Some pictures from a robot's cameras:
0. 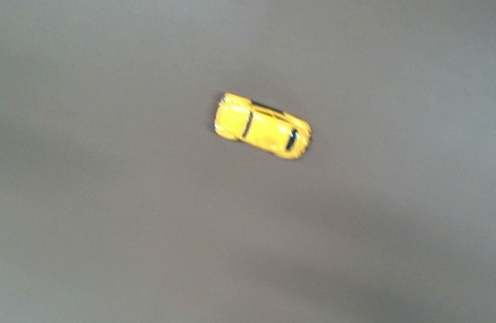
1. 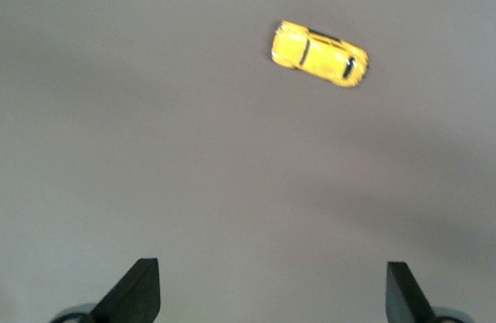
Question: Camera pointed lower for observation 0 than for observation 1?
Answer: no

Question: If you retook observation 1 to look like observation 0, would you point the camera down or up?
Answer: up

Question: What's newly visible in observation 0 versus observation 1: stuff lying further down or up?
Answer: up

